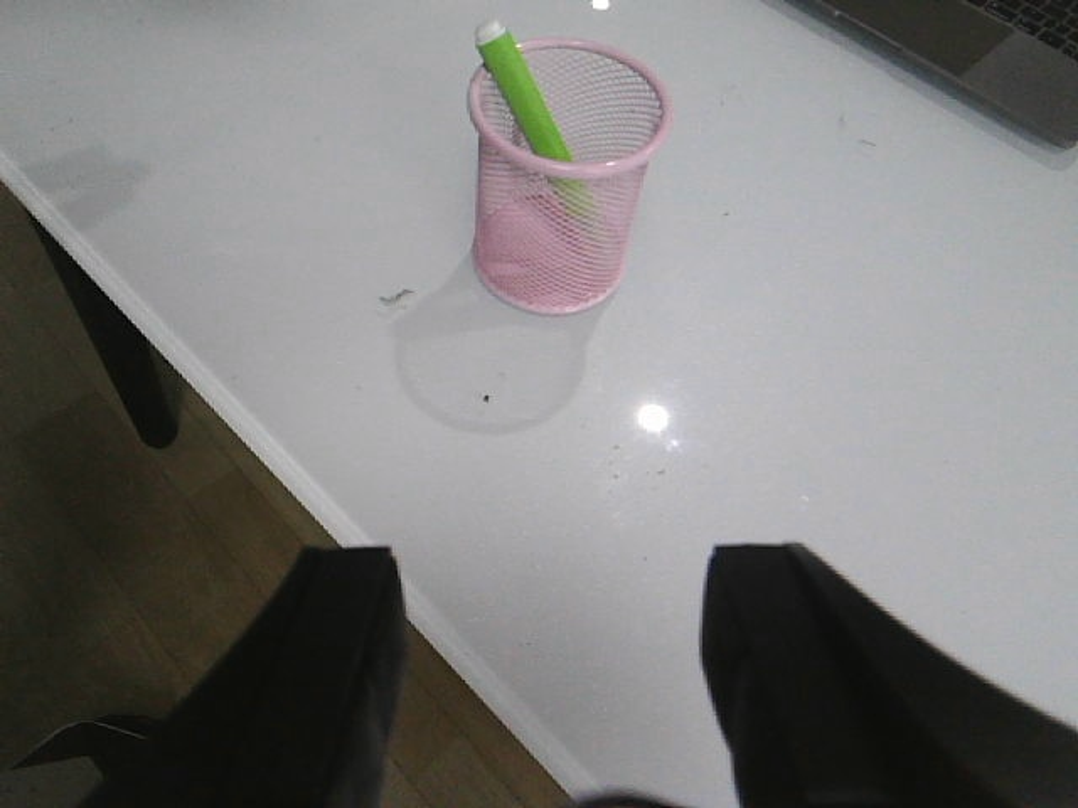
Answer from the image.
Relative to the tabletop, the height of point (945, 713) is 10 inches.
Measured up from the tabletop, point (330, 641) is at 10 inches.
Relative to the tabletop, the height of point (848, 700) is 10 inches.
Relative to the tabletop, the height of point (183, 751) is 10 inches.
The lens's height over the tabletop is 13 inches.
